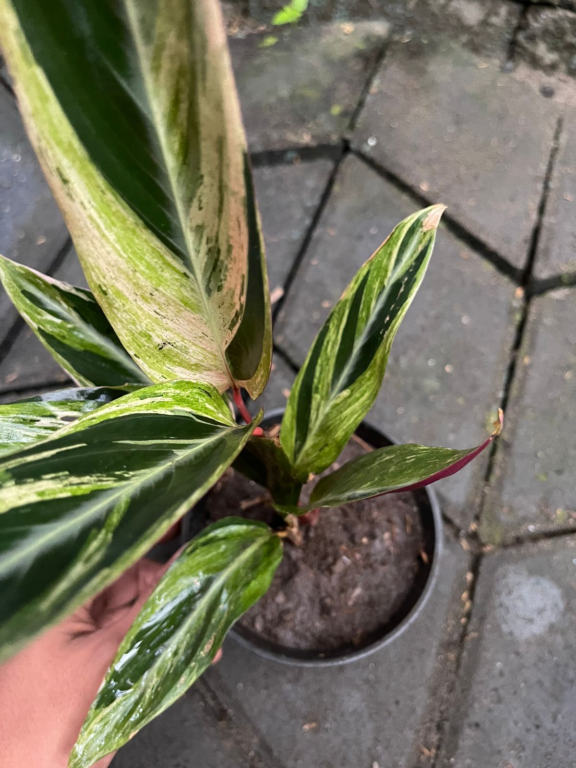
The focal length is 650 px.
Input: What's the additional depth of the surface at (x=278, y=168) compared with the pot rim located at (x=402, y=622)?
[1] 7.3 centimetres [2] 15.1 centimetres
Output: 2
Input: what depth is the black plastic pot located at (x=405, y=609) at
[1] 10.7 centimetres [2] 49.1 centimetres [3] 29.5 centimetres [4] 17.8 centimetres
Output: 3
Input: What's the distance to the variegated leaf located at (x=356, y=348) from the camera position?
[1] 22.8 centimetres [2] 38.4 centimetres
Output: 1
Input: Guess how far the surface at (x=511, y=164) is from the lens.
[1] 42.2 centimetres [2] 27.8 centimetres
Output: 1
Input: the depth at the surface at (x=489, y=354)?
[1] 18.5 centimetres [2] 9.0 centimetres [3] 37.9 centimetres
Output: 3
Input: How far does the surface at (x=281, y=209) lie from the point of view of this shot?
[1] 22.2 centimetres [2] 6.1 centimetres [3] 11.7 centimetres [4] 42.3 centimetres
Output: 4
